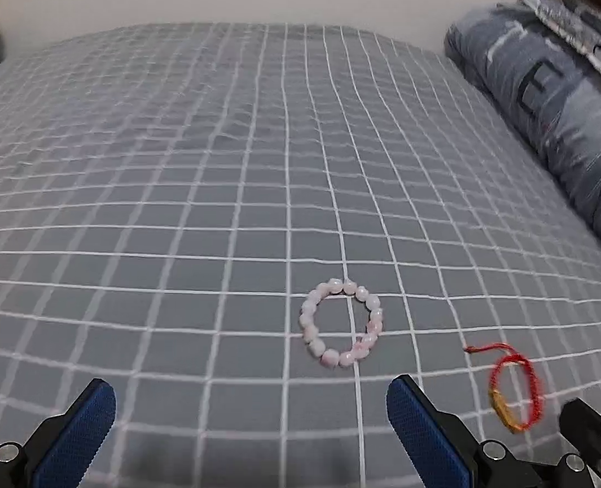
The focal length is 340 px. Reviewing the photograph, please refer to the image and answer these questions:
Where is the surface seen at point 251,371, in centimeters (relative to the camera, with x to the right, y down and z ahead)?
(-3.1, 8.3, 20.8)

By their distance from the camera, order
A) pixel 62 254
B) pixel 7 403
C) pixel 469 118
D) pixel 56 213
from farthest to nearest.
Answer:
pixel 469 118 > pixel 56 213 > pixel 62 254 > pixel 7 403

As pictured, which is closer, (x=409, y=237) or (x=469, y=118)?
(x=409, y=237)

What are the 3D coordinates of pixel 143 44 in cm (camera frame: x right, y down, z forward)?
(-35.8, -51.2, 66.7)

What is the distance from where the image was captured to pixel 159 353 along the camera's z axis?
0.20 metres

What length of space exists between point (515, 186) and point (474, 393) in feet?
1.39

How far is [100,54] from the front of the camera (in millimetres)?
631

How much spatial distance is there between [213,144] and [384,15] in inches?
29.96

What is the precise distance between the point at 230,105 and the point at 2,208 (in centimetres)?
37.2

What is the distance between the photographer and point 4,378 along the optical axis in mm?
158

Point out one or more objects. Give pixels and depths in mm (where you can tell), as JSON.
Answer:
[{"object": "pink bead bracelet", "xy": [342, 324]}, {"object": "white grid", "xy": [198, 193], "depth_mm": 340}]

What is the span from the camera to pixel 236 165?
387 millimetres

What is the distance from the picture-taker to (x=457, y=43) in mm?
795

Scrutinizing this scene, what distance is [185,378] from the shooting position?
0.20 meters

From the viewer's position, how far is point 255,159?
402mm

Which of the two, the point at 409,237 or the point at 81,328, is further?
the point at 409,237

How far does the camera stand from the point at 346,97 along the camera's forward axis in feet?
1.96

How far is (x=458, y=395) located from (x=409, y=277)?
0.12m
